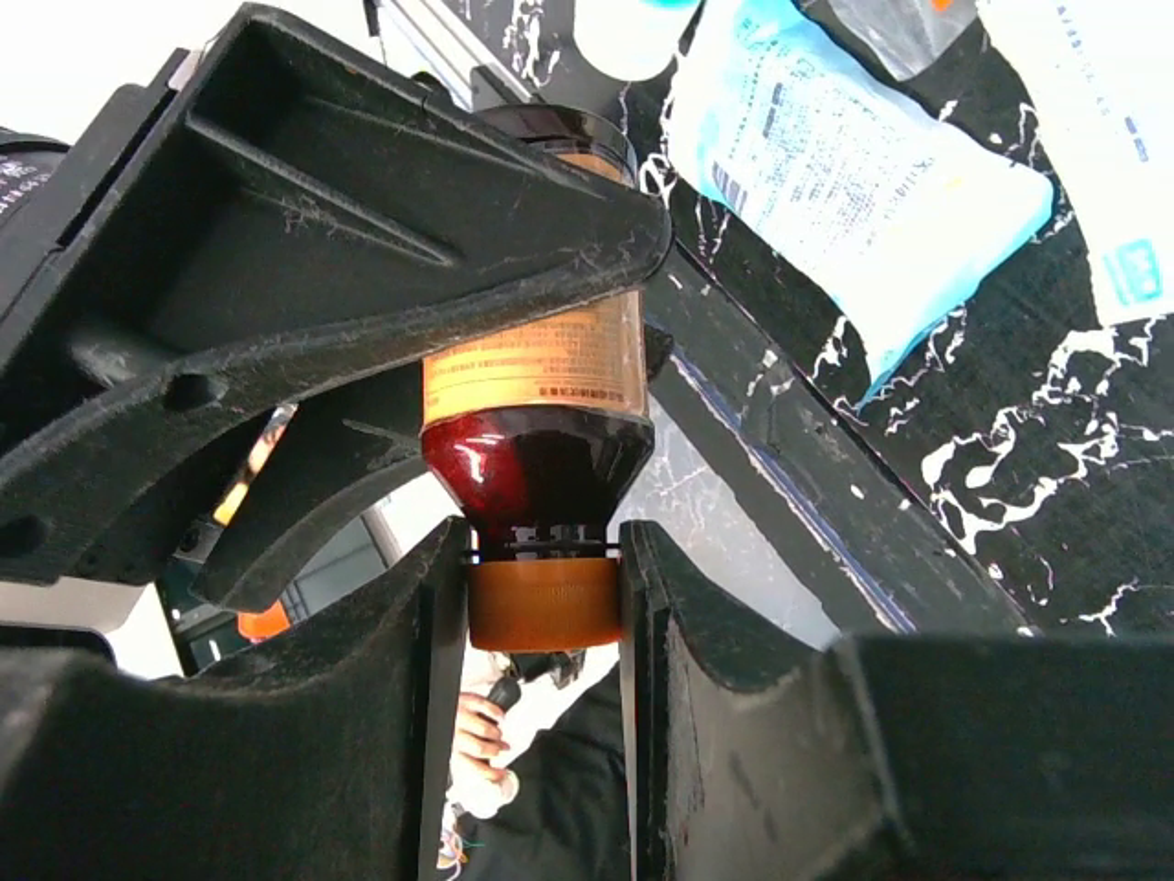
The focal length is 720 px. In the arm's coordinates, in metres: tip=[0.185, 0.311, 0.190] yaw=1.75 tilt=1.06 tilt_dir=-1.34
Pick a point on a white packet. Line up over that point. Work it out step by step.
White packet: at (1094, 59)
Where the gripper would land: (1080, 274)
Gap right in the image: about -0.019 m
Gap up in the image: about 0.055 m
Image right, in the arm's axes = (cos(yaw), sin(yaw)) = (cos(1.75), sin(1.75)) = (-0.178, 0.984)
Image up, in the arm's axes = (-sin(yaw), cos(yaw)) = (-0.984, -0.178)
Move = gap right * image right + gap up * image up = -0.019 * (-0.178, 0.984) + 0.055 * (-0.984, -0.178) = (-0.051, -0.028) m
Target = tip + move = (0.185, 0.311) + (-0.051, -0.028) = (0.134, 0.283) m
Length of the move = sqrt((-0.051)^2 + (-0.028)^2) = 0.058 m
Already lined up (within 0.02 m)? 0.058 >= 0.02, so no
